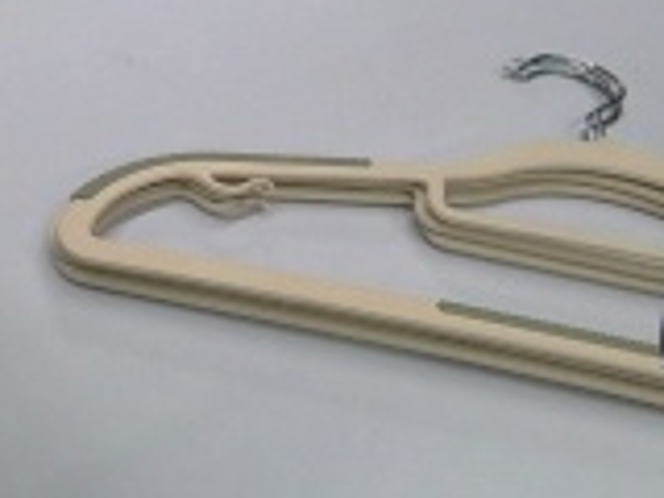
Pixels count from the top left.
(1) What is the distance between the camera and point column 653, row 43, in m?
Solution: 0.516
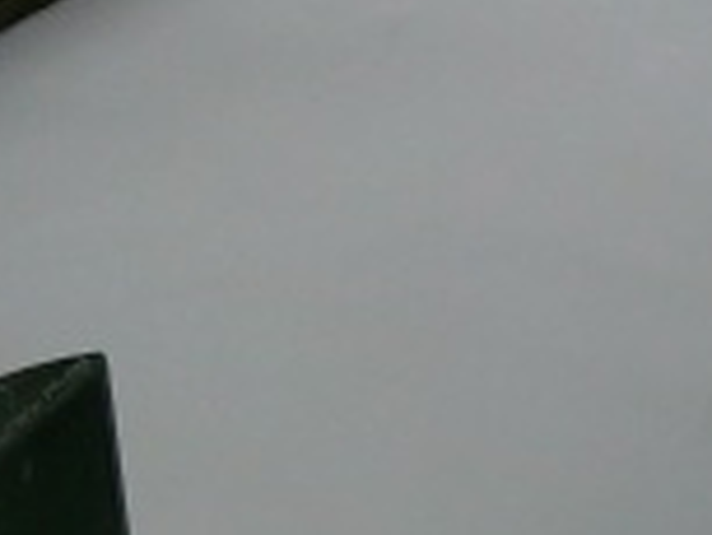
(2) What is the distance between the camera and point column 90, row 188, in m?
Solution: 0.400
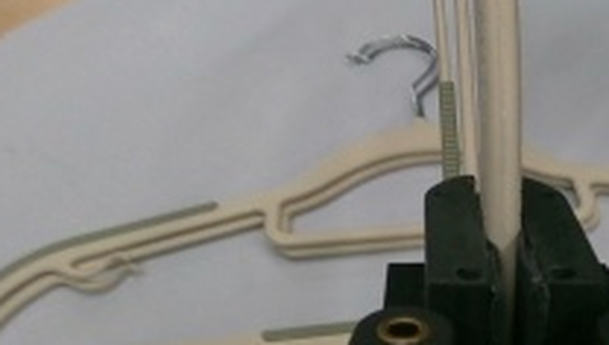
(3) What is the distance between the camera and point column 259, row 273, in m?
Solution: 0.291
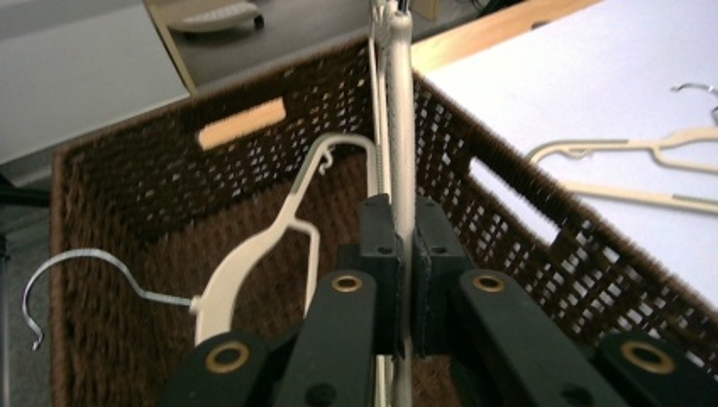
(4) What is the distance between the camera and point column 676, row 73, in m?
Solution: 0.460
